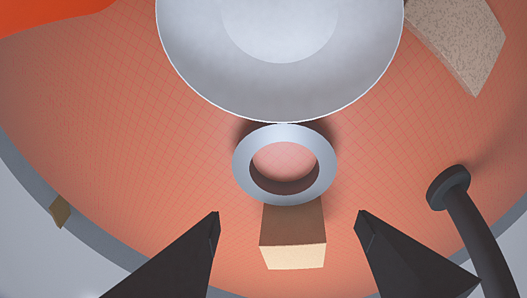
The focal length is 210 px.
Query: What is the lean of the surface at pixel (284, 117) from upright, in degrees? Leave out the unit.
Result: 8
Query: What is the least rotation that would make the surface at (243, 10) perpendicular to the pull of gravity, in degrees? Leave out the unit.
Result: 0
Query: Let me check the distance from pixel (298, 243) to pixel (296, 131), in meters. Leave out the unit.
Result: 0.124
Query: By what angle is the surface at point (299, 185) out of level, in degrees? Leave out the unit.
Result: 90
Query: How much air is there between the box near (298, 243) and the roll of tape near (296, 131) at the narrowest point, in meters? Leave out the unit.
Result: 0.009
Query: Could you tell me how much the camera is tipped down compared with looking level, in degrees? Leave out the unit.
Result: 55
